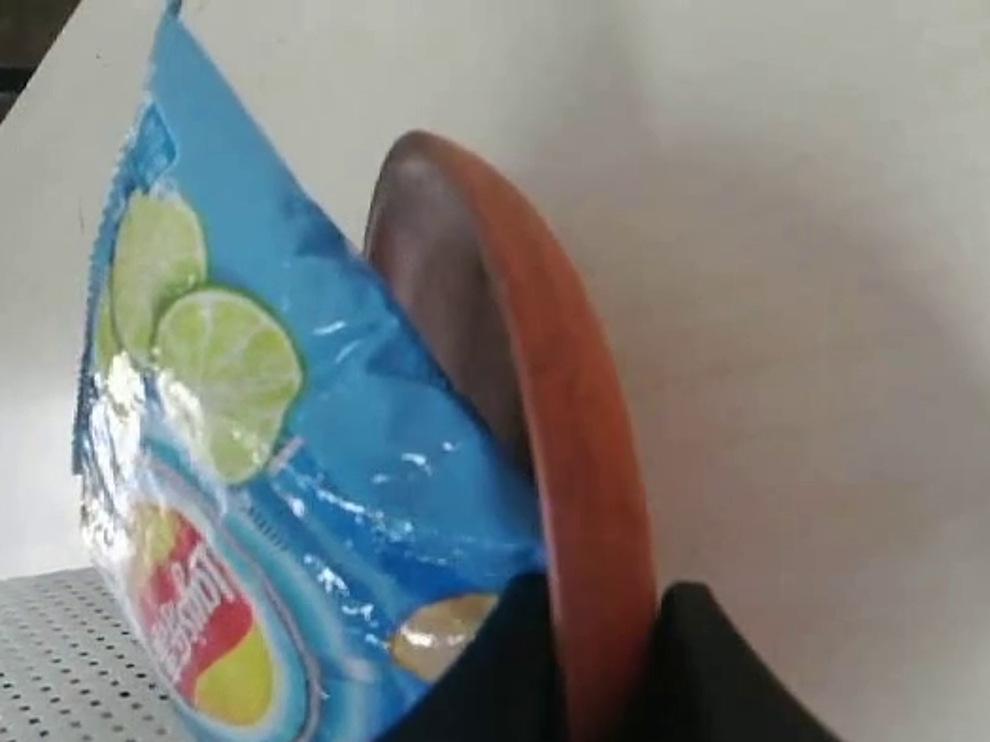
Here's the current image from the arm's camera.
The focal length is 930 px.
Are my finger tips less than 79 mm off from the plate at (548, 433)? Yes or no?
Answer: yes
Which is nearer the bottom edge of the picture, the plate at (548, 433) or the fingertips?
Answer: the fingertips
